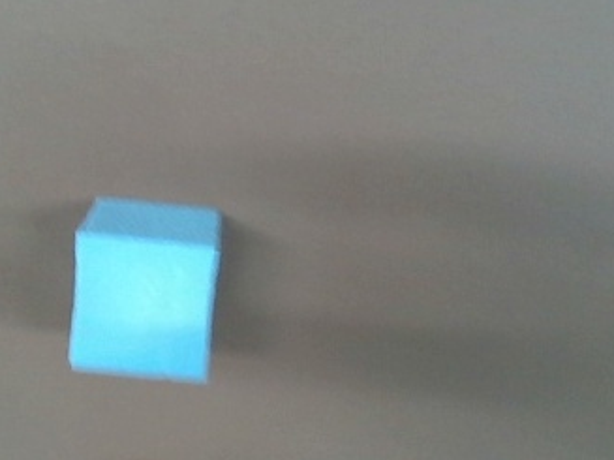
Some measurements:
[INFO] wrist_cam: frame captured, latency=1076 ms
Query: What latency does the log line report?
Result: The log line reports a latency of 1076 ms.
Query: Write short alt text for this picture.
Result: Light blue block on a plain grey-brown surface
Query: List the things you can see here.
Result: There is just a blue block on a plain grey-brown surface.
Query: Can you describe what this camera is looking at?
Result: The camera is looking at a light blue block resting on a plain grey-brown surface. The block is toward the left, with soft shadows on the surface around it. The rest of the surface is empty.
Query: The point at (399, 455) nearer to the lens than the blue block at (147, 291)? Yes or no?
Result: No.
